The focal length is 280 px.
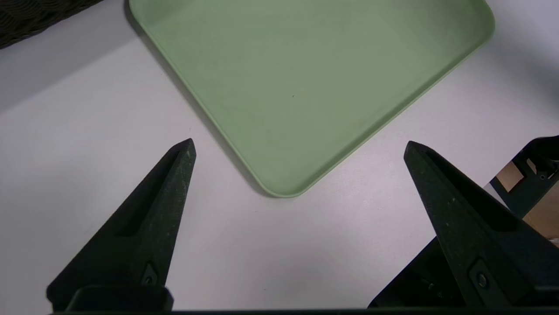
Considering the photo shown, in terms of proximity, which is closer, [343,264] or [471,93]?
[343,264]

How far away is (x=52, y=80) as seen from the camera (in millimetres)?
261

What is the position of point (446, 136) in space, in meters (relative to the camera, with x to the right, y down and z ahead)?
(0.207, -0.028, 0.345)

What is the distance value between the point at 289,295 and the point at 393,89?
0.259 metres

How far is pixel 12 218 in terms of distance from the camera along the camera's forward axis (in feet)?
0.793

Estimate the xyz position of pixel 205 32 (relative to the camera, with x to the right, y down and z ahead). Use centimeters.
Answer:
(-7.7, -13.4, 29.5)

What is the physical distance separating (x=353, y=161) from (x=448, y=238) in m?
0.225

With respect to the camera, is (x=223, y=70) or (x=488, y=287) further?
(x=223, y=70)

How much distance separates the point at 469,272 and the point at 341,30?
0.308 meters

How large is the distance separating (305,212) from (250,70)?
0.162m

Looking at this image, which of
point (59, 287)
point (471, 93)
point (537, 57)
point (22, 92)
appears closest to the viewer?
point (59, 287)

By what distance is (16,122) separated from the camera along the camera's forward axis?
0.251m

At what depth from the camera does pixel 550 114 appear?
38.3 cm

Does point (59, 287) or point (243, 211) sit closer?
point (59, 287)

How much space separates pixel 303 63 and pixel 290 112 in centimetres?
5.9

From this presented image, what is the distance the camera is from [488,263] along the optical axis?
0.245 ft

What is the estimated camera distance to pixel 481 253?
77 mm

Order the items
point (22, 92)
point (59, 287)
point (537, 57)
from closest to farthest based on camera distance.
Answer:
point (59, 287) → point (22, 92) → point (537, 57)

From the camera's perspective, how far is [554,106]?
15.20 inches

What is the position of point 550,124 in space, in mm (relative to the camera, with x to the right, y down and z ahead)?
(371, -48, 381)

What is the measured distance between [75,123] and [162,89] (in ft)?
0.276

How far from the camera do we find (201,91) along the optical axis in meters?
0.287

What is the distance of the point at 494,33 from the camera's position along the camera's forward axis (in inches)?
14.98
